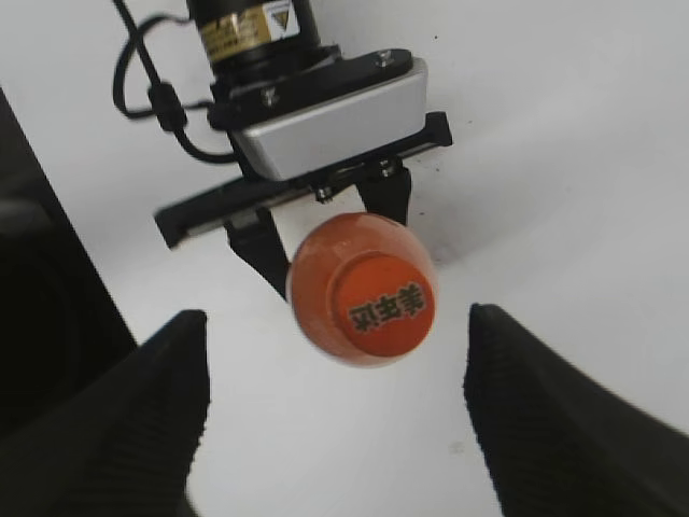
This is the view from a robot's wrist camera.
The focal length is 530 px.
Question: camera to the cap near (382, 302) distance pls
In cm, please. A rough figure will do.
Answer: 15 centimetres.

Question: Which of the spot at (25, 374) or the spot at (419, 429) is the shorter distance from the camera?
Answer: The spot at (419, 429).

Question: depth from camera for the spot at (588, 109)
In cm, please. A rough figure will do.
Answer: 40 centimetres.

